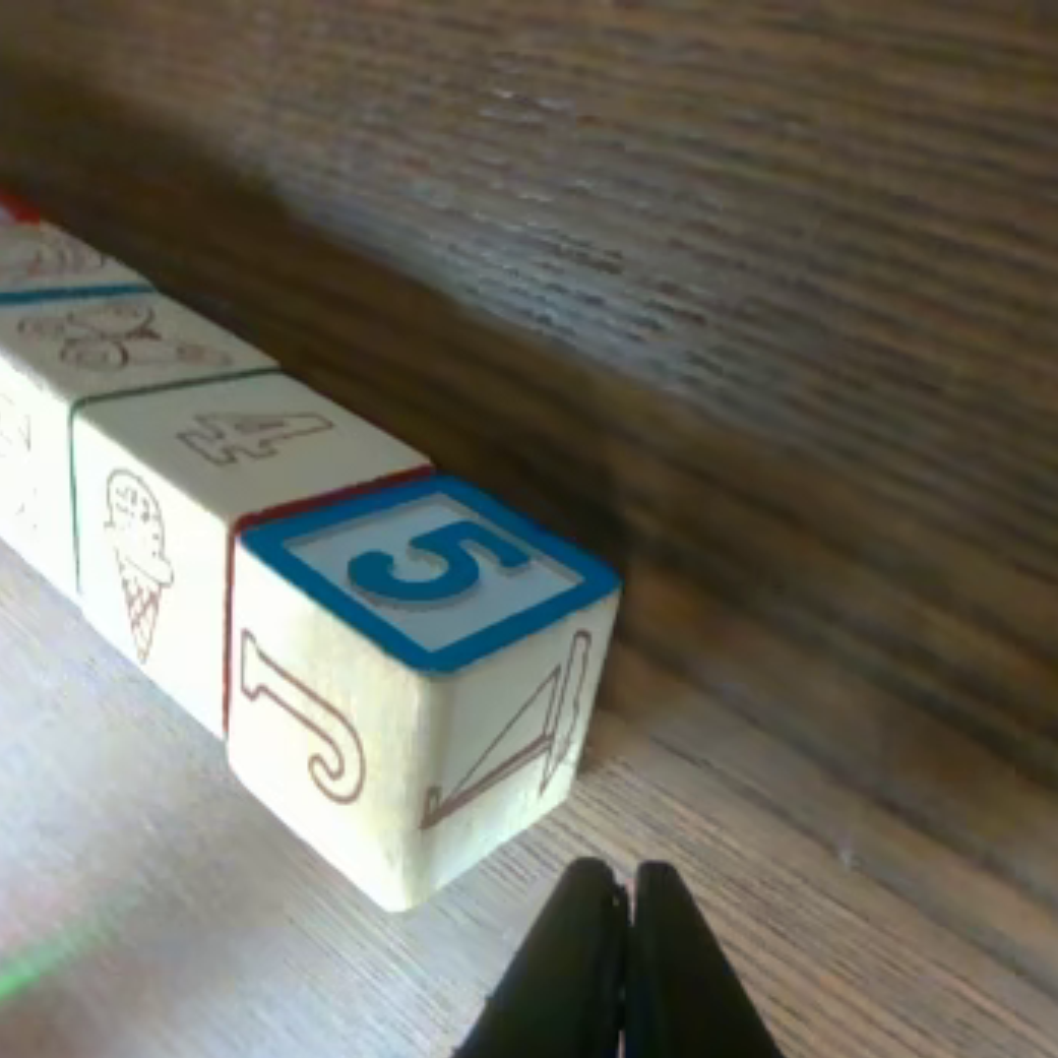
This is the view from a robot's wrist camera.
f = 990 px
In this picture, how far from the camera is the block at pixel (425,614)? around 9.4 cm
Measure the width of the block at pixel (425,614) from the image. around 3.9 cm
